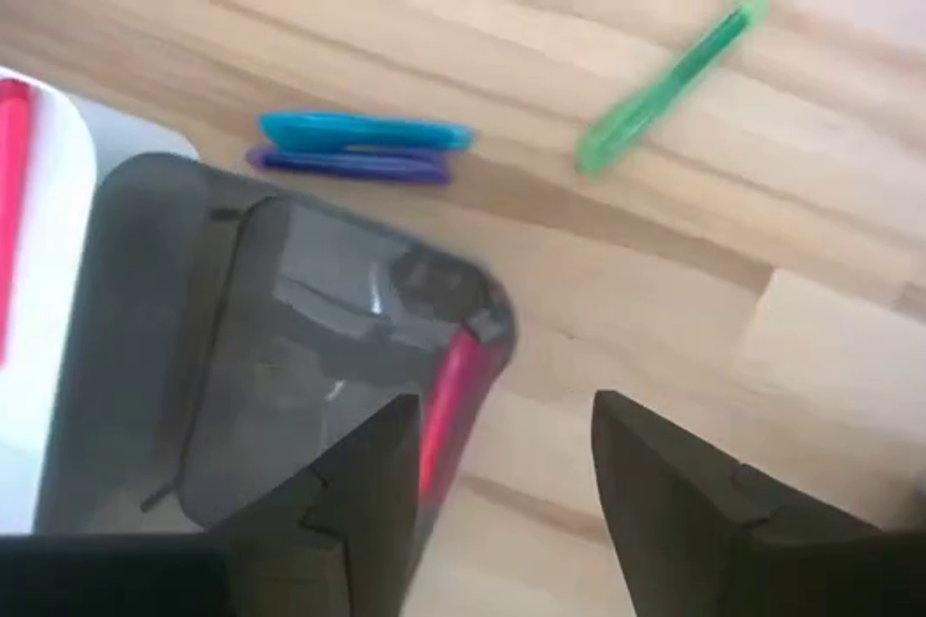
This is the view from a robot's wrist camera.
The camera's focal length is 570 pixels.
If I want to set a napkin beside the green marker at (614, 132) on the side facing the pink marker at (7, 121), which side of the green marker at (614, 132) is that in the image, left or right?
left
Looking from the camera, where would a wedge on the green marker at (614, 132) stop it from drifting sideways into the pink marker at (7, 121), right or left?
left
